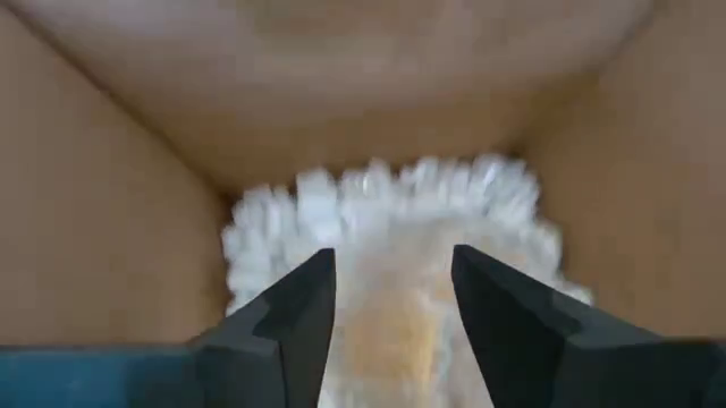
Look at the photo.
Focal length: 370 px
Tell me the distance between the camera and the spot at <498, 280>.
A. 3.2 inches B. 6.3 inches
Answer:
A.
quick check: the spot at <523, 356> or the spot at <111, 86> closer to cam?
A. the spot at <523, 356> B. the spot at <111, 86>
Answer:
A.
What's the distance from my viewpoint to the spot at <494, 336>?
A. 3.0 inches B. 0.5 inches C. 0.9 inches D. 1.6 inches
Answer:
A.
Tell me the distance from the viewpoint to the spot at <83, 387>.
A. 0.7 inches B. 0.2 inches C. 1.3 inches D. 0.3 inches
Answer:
C.
